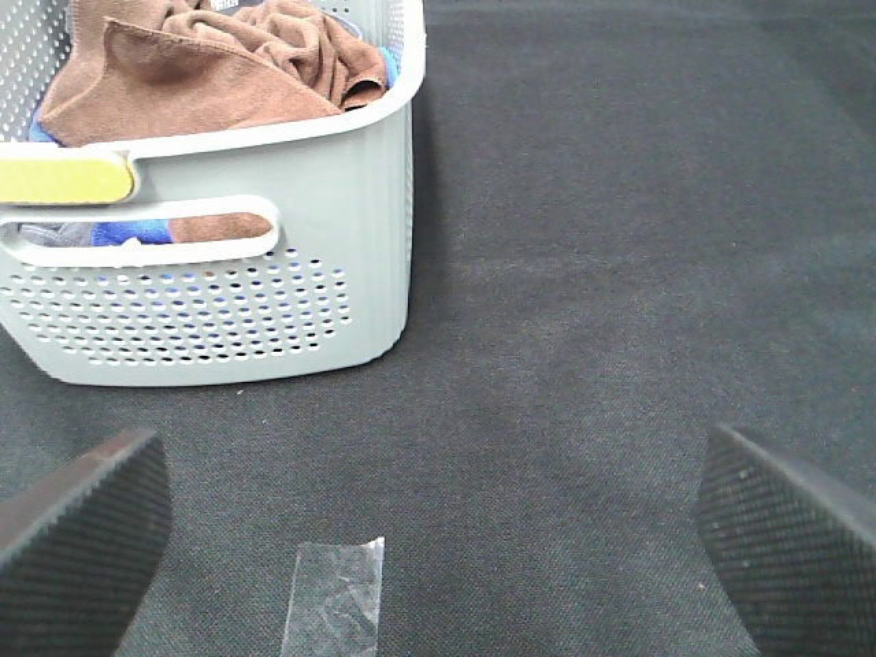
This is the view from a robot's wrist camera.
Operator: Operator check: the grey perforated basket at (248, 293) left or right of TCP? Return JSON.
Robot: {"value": "left"}
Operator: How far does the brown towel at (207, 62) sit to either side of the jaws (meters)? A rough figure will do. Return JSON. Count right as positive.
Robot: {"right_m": -0.15}
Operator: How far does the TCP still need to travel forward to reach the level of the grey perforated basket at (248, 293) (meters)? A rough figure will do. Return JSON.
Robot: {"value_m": 0.22}
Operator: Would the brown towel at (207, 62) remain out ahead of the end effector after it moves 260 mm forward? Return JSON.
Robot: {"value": true}
